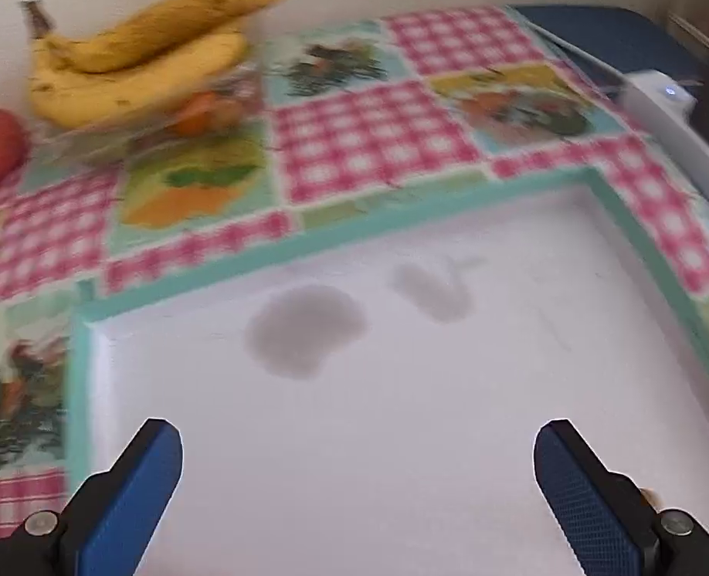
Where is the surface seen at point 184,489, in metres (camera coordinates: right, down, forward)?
(-0.078, 0.092, 0.194)

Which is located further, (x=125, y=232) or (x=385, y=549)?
(x=125, y=232)

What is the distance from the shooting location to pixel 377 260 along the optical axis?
25.1 cm

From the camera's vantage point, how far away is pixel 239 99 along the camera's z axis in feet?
1.031

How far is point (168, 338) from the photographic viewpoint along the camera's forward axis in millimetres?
239

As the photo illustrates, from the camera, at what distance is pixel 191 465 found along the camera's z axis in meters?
0.200

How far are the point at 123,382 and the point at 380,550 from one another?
15.5 cm

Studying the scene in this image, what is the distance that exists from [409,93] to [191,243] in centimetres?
20.2

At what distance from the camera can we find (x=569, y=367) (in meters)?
0.206

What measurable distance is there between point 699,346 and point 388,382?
155 mm

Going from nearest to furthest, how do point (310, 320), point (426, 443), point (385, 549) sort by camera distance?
point (385, 549) < point (426, 443) < point (310, 320)

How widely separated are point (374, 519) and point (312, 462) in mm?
37

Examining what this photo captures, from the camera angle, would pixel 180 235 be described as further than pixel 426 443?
Yes

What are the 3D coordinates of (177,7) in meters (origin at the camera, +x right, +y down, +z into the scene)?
(-0.131, -0.209, 0.289)

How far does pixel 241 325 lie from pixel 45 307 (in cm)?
14.6

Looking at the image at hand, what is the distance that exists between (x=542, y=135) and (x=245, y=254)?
20.8 cm

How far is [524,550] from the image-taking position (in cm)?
16.5

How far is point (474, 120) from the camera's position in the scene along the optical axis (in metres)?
0.308

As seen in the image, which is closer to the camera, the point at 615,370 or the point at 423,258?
the point at 615,370

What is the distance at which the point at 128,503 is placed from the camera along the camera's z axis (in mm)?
79

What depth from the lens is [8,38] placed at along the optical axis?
0.337m

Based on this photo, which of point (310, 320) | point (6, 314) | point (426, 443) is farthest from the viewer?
point (6, 314)

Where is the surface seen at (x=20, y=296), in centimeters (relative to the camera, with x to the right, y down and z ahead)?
(-23.2, 0.5, 27.0)
